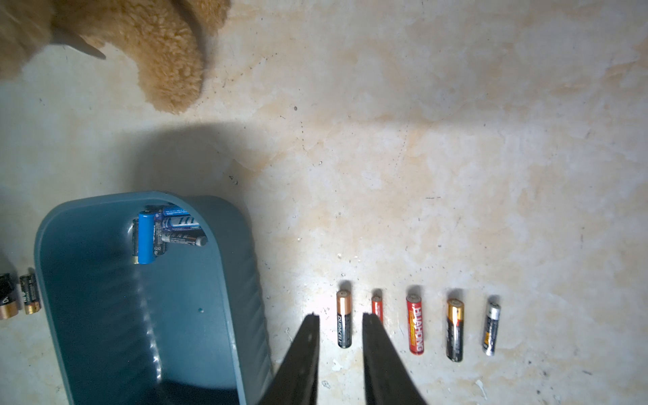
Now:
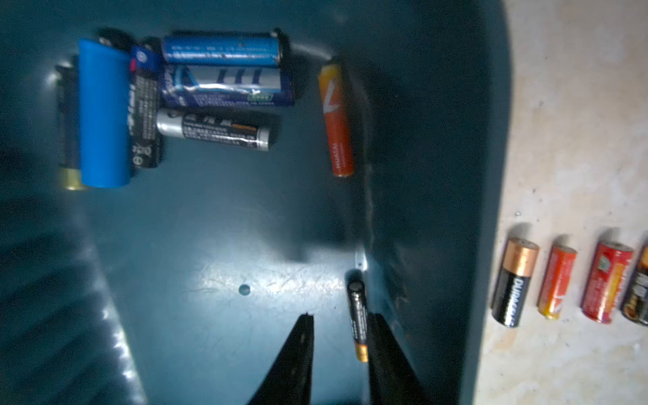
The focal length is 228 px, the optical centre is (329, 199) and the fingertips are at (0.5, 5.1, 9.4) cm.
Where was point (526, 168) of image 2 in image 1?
[340, 248]
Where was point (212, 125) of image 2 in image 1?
[179, 238]
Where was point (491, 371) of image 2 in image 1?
[356, 383]
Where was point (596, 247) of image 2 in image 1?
[409, 298]
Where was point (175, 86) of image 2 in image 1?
[165, 226]
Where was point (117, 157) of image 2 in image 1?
[149, 251]
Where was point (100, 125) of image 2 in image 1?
[143, 241]
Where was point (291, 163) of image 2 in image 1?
[212, 251]
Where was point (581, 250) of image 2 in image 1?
[397, 300]
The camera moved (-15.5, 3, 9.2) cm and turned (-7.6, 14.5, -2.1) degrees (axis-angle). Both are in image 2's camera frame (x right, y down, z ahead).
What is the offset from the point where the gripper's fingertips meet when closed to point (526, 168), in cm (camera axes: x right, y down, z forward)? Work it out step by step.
Same point in image 1: (340, 248)
Lens distortion: small
Without the rotation = (340, 248) rotated by (7.6, -14.5, 2.1) degrees = (281, 217)
Shift in x = 281 - 526 = -245 px
Pixels from centre = 281 - 329 = -48 px
Depth = (focal length * move right - pixels from centre * move ahead) / shift = (228 * (-15.5) - (-48) * 9.2) / (-245) = (-3534 - (-441.6)) / (-245) = -3092.4 / (-245) = 12.6 cm
Right of the camera = (x - centre x) * depth / focal length = (526 - 329) * 12.6 / 228 = 10.9 cm
Down from the camera = (y - centre y) * depth / focal length = (168 - 199) * 12.6 / 228 = -1.7 cm
From the fingertips = (right, down, depth) - fingertips = (10.9, -1.7, 12.6) - (0.5, 5.1, 9.4) = (10.4, -6.8, 3.2) cm
Between the fingers? no
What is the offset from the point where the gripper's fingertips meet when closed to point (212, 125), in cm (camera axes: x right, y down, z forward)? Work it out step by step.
Same point in image 1: (179, 238)
Lens distortion: small
Without the rotation = (179, 238) rotated by (7.6, -14.5, 2.1) degrees = (79, 205)
Shift in x = 79 - 212 = -133 px
Pixels from centre = 79 - 329 = -250 px
Depth = (focal length * move right - pixels from centre * move ahead) / shift = (228 * (-15.5) - (-250) * 9.2) / (-133) = (-3534 - (-2300)) / (-133) = -1234 / (-133) = 9.3 cm
Right of the camera: about -4.8 cm
Down from the camera: about -2.8 cm
From the fingertips = (right, down, depth) - fingertips = (-4.8, -2.8, 9.3) - (0.5, 5.1, 9.4) = (-5.3, -7.9, -0.1) cm
Between the fingers? no
